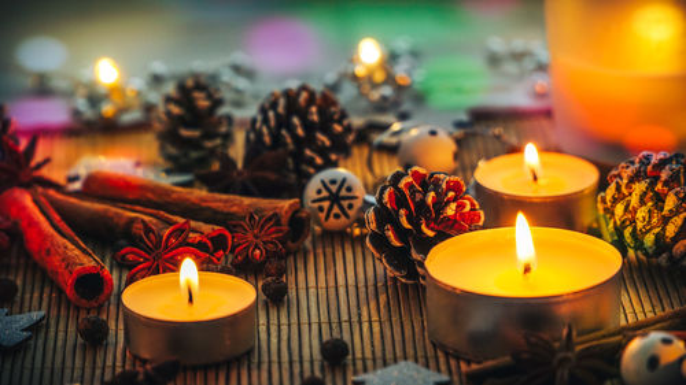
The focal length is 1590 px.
Operator: The lit tea light candle located at <519, 288>: how long in cm?
Robot: 5.8
Operator: Sanity check: how long is the dried star anise located at <172, 250> really in cm?
Robot: 3.7
Operator: How wide is the white ceramic ball ornament located at <334, 197> from the gripper's point of view in cm?
Robot: 2.1
